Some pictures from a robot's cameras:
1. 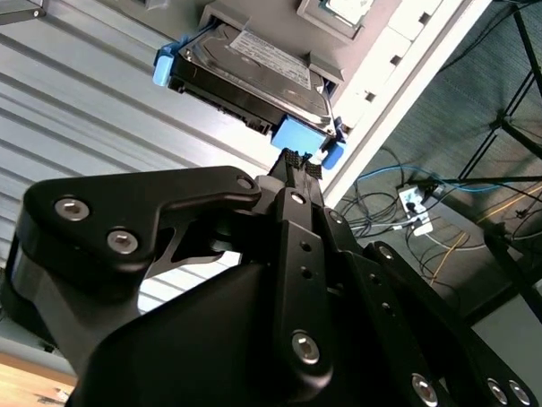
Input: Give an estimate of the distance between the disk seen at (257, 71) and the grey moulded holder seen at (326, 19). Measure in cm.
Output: 11.9 centimeters
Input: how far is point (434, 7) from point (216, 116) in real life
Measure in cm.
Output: 22.2 centimeters
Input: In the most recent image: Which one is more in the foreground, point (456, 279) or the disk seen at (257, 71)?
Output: the disk seen at (257, 71)
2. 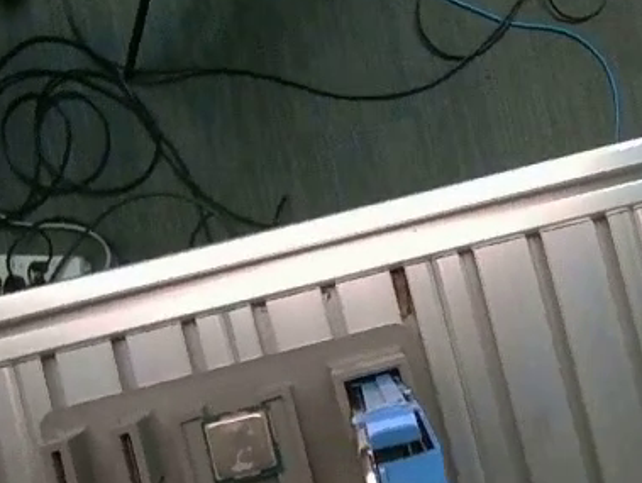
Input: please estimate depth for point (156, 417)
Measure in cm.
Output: 35.8 centimeters
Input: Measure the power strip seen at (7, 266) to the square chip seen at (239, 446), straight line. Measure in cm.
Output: 99.9 centimeters
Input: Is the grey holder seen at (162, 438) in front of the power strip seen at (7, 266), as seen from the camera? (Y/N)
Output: Y
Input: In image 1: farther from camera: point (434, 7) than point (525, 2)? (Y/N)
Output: N
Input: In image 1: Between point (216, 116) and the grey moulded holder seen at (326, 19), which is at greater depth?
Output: point (216, 116)
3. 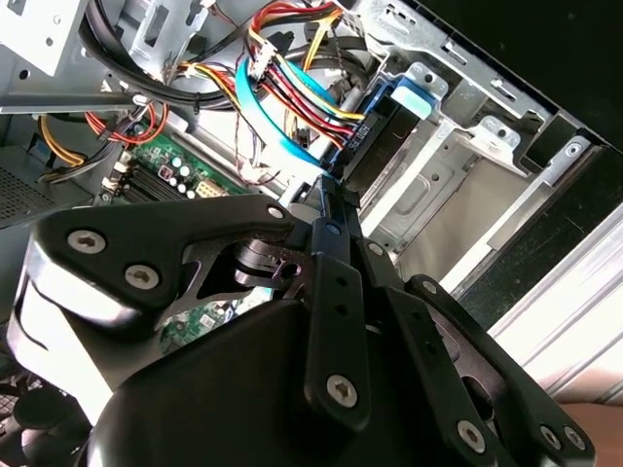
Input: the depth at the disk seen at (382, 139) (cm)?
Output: 16.5 centimeters
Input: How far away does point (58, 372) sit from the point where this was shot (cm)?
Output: 7.1 centimeters
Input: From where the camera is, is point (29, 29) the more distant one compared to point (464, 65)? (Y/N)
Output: Y
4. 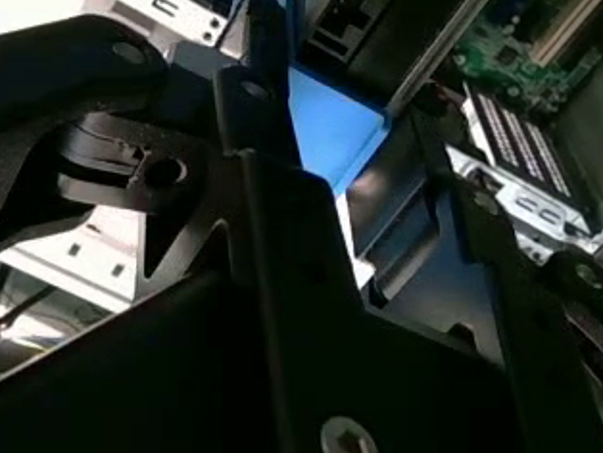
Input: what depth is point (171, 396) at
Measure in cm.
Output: 7.1 centimeters
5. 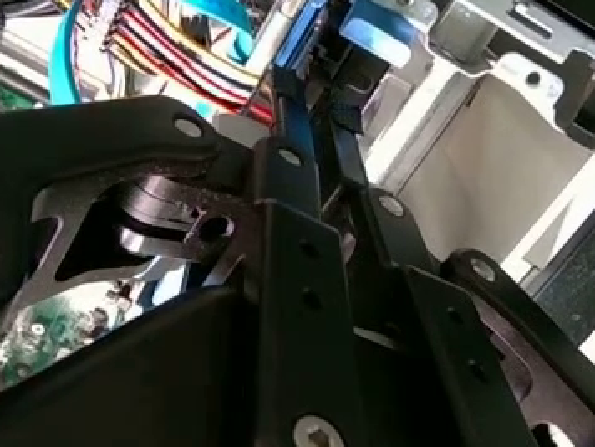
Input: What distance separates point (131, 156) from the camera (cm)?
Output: 9.6 centimeters
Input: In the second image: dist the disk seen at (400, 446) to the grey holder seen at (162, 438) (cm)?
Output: 18.5 centimeters
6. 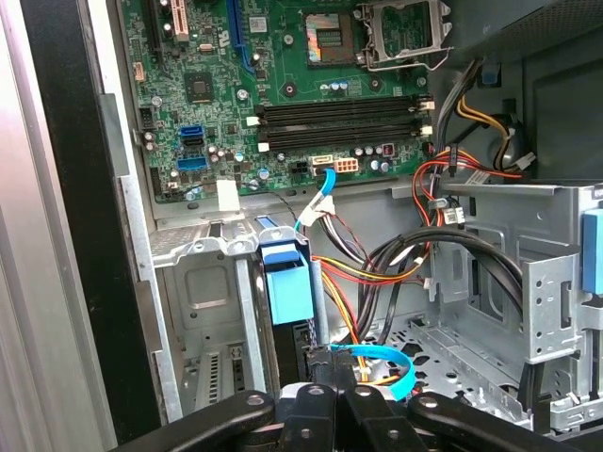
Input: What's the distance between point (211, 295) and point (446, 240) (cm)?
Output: 20.3 centimeters
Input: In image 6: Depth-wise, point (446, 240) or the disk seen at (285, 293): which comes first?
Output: the disk seen at (285, 293)
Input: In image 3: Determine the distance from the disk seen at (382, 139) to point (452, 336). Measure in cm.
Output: 9.0 centimeters
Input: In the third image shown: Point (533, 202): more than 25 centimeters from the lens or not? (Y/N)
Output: N
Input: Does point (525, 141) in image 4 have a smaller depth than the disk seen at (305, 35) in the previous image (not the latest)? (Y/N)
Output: N
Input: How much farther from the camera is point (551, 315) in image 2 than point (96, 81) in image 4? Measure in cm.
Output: 27.4 centimeters
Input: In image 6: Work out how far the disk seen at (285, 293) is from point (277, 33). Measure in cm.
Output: 22.4 centimeters
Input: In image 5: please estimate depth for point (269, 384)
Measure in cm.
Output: 7.0 centimeters
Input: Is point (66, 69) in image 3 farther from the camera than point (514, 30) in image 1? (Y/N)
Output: N
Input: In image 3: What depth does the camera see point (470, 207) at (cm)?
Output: 24.6 centimeters
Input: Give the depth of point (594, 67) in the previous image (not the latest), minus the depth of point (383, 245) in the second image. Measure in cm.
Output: -23.1 centimeters
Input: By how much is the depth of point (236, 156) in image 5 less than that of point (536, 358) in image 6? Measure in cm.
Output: 9.1 centimeters
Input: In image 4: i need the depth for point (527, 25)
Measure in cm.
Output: 48.0 centimeters
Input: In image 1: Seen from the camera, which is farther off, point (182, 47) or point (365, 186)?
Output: point (365, 186)
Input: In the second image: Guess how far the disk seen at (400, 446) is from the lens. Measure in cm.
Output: 21.2 centimeters
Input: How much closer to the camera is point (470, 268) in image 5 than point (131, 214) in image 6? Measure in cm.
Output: 3.2 centimeters
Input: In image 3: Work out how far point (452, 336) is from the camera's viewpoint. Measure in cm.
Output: 10.7 centimeters
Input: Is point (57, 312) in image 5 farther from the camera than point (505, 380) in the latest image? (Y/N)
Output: Y
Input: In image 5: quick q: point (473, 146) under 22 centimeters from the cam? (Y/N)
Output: N
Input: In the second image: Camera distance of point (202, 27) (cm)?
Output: 124.2 centimeters
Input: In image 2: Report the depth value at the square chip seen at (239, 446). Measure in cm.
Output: 34.7 centimeters
